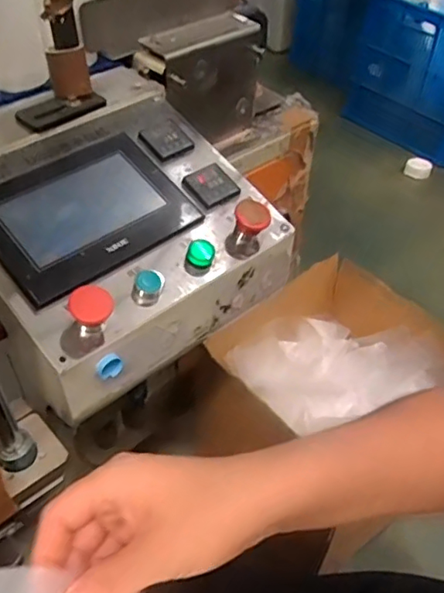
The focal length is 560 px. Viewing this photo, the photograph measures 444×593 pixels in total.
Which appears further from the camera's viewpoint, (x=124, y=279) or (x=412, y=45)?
(x=412, y=45)

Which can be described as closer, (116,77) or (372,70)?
(116,77)

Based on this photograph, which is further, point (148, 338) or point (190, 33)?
point (190, 33)

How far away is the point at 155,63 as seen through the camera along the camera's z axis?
768 millimetres

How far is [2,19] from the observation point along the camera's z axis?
65.7cm

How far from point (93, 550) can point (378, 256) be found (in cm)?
196.2

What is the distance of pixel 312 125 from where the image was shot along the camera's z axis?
98.5cm

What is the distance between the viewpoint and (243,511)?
0.273 meters

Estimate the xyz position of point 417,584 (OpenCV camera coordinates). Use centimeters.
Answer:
(18.2, 26.9, 51.7)

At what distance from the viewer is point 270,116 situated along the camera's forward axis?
982 millimetres

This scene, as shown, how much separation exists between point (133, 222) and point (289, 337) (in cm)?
60.2

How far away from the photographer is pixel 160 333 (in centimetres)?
56.3

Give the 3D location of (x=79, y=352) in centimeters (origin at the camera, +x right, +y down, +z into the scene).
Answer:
(-12.8, 5.1, 49.4)

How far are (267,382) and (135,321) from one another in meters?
0.533

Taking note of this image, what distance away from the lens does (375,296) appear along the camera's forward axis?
1105 mm

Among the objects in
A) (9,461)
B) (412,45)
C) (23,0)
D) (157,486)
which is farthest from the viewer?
(412,45)

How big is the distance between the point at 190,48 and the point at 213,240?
0.324 m

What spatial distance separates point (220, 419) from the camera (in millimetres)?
1000

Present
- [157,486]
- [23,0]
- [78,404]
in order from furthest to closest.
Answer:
1. [23,0]
2. [78,404]
3. [157,486]

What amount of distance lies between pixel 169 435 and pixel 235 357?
31.2 centimetres

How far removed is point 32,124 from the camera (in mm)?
626

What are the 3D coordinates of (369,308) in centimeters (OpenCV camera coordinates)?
(29.5, 2.5, 113.1)

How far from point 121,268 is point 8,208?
0.420ft
